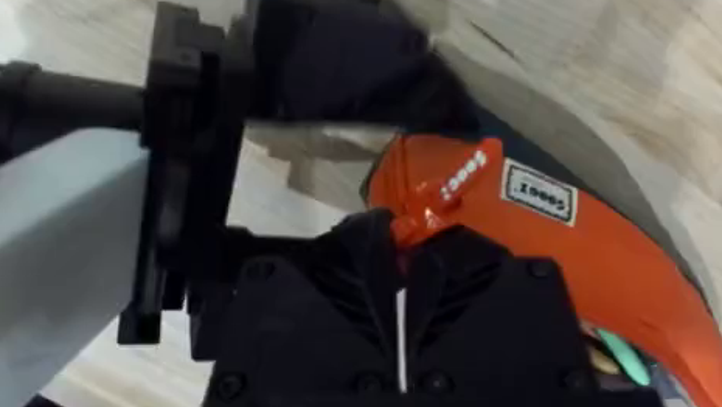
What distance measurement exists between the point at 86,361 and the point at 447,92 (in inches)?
15.18

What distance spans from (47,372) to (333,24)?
0.118 meters

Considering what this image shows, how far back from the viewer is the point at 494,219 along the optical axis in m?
0.206

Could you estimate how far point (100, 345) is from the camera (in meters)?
0.447

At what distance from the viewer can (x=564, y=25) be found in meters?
0.263

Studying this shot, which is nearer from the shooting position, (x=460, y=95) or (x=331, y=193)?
(x=460, y=95)

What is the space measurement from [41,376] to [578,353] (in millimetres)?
128

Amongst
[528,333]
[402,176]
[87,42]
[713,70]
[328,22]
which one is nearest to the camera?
[528,333]

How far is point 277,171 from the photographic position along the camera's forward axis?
1.105 ft

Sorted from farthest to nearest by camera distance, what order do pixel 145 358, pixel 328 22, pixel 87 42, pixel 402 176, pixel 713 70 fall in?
pixel 145 358 > pixel 87 42 > pixel 713 70 > pixel 402 176 > pixel 328 22

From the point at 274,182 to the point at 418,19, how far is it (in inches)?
5.08

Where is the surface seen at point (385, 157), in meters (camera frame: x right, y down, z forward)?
(0.010, -0.018, 0.222)

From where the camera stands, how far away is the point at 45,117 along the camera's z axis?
16.0cm

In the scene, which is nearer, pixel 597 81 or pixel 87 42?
pixel 597 81

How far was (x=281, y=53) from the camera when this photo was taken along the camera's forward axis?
168 mm

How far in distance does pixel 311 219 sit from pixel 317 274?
19.1cm

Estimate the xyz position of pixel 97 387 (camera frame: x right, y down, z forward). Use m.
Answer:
(-0.211, 0.148, 0.475)

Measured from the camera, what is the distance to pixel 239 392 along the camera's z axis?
131 millimetres

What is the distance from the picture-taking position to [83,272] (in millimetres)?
142

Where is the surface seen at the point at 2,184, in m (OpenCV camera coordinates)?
(-0.076, -0.004, 0.126)

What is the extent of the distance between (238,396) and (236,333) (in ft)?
0.058

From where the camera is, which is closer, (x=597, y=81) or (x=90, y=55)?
(x=597, y=81)

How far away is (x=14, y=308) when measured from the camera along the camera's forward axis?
0.396 feet
